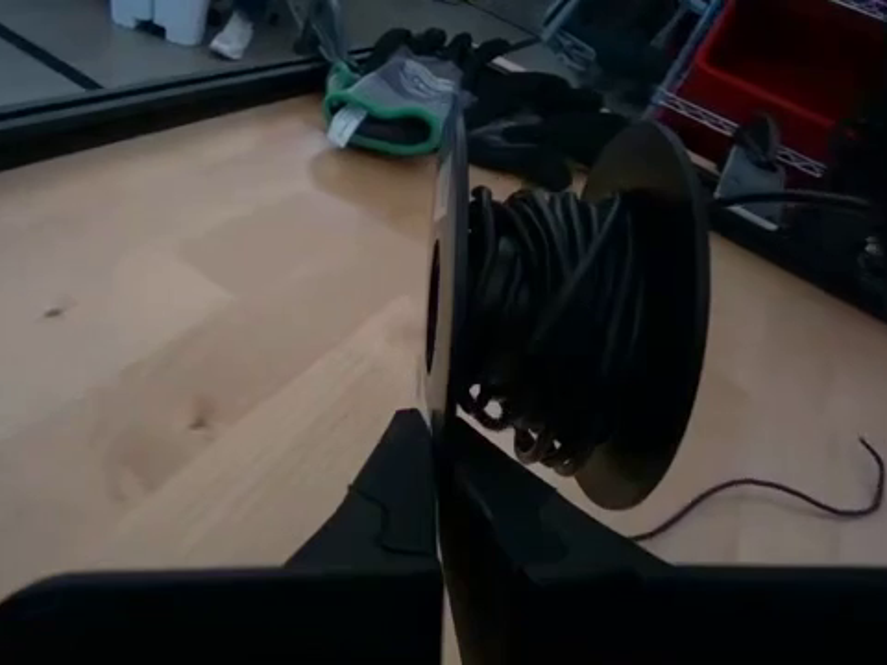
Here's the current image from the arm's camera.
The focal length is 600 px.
Q: fingertip offset to the small black spool in gripper frame? Round it. -> Right: 4 cm; up: 5 cm; forward: 2 cm
Q: fingertip offset to the black reel @ (605, 435) in gripper frame? Round it. -> Right: 3 cm; up: 0 cm; back: 1 cm
